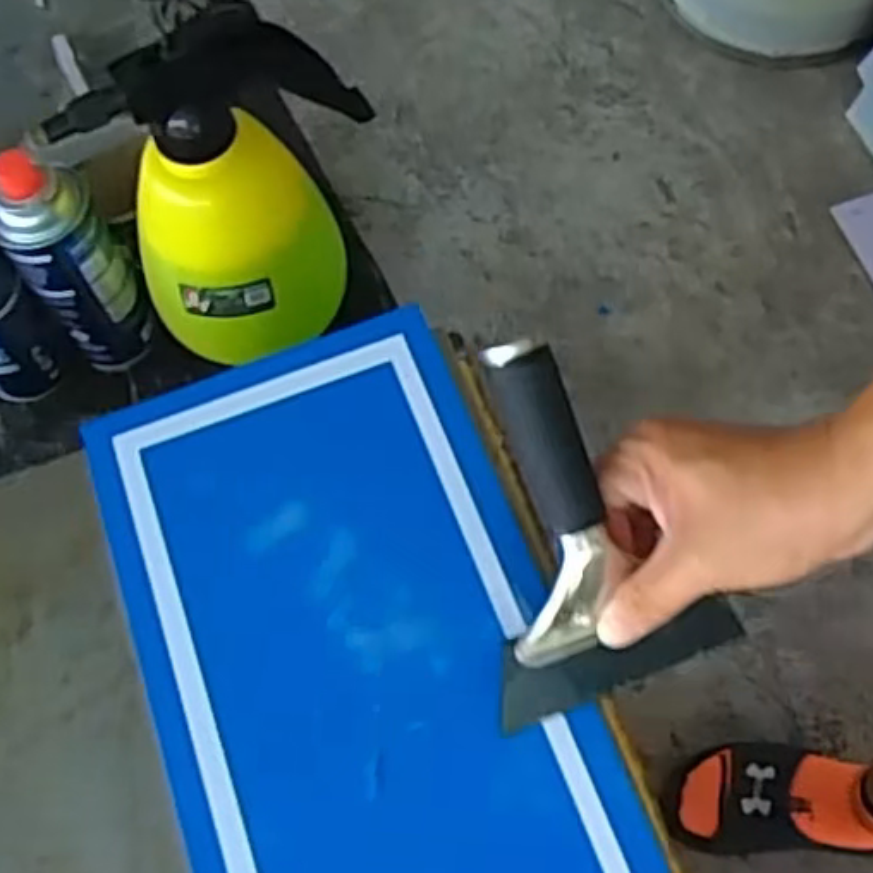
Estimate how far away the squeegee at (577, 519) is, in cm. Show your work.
Opposite edges: (520, 340), (520, 732)
Physical span: about 17.0 cm
Apparent span = 732 - 340 = 392 px
Focal length: about 1060 px
Distance = focal length * physical span / apparent span = 1060 * 17.0 / 392 = 46.0 cm
